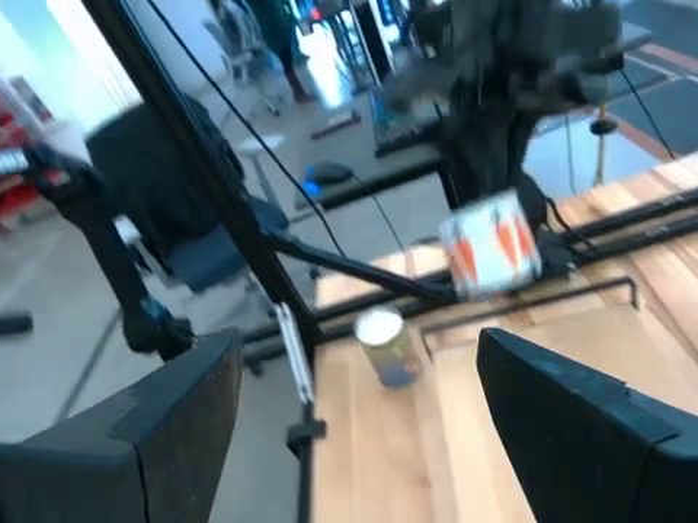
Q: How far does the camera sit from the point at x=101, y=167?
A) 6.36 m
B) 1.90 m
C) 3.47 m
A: B) 1.90 m
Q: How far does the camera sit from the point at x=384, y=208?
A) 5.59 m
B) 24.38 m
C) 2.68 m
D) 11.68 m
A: C) 2.68 m
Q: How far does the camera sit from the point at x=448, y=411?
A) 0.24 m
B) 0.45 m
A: B) 0.45 m
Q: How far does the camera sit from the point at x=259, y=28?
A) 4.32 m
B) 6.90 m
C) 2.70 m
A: A) 4.32 m
